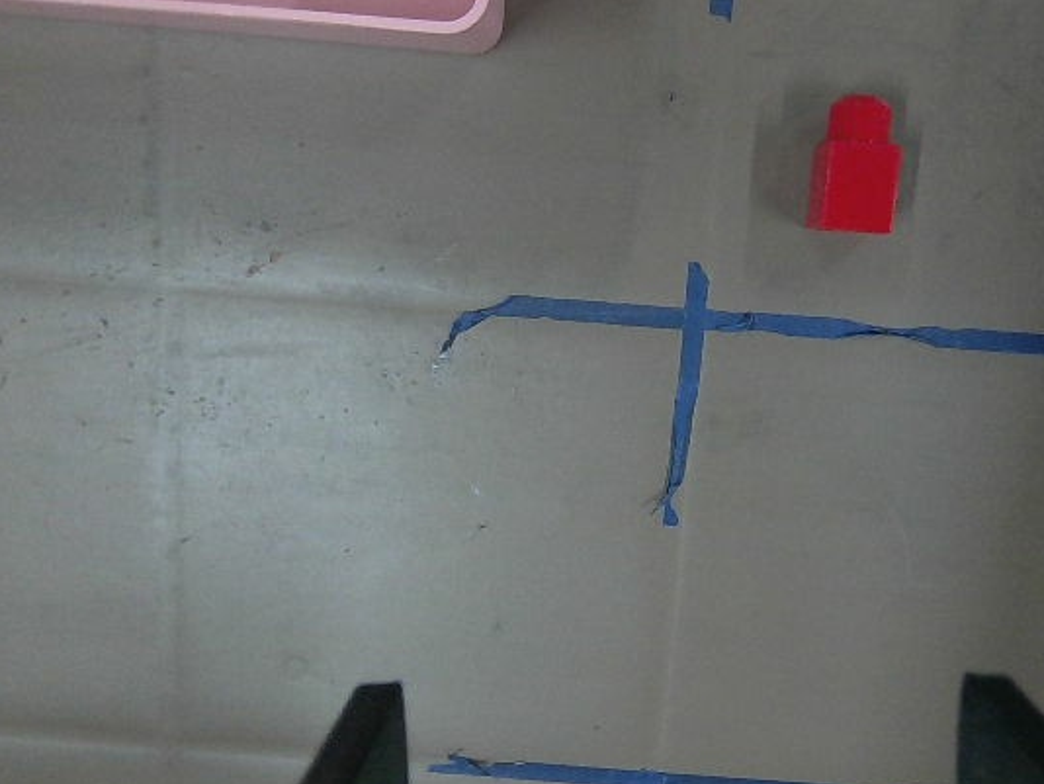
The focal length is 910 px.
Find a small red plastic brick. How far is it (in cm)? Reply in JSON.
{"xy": [855, 176], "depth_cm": 38.3}
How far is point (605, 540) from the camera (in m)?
0.447
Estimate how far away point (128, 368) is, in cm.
43.4
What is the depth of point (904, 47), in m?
0.404
